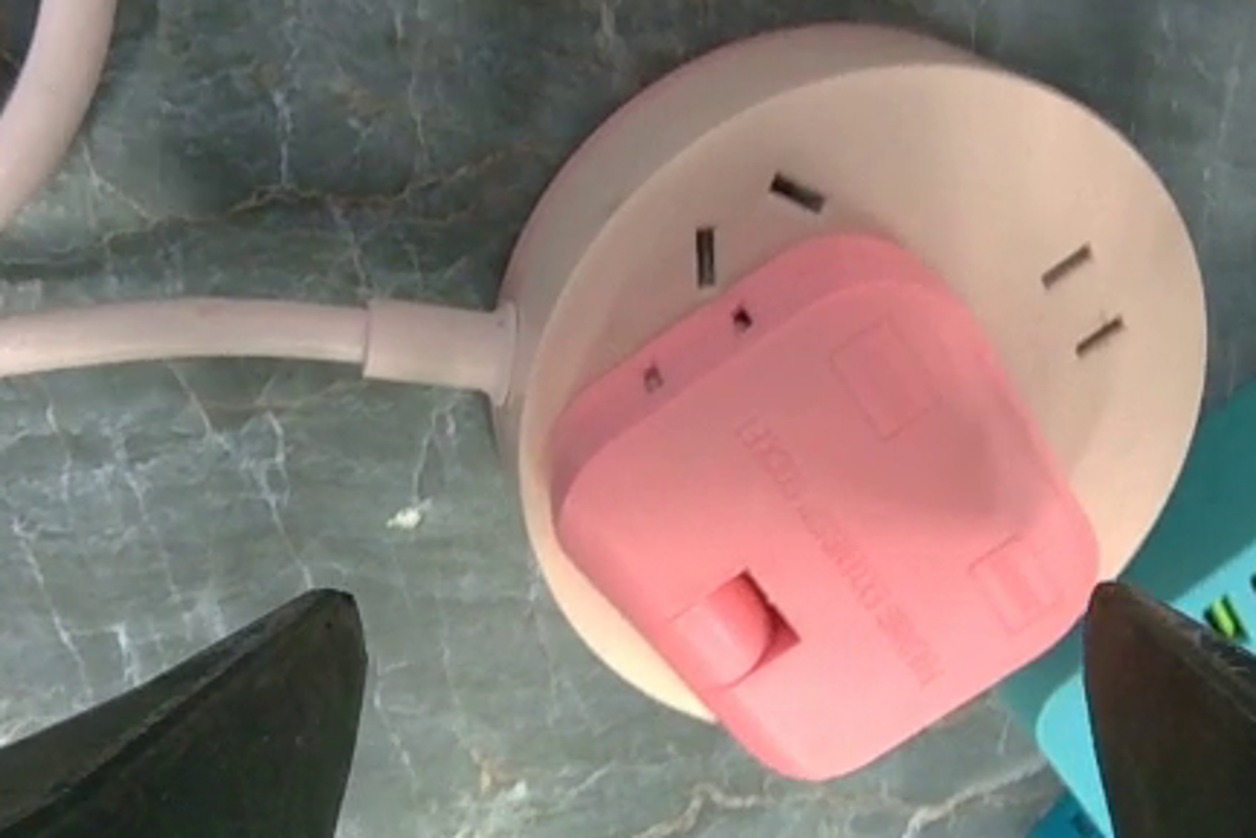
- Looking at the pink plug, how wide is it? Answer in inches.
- 2.2 inches.
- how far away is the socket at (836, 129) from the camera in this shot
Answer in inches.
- 5.9 inches.
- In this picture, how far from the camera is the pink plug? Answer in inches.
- 6.0 inches.
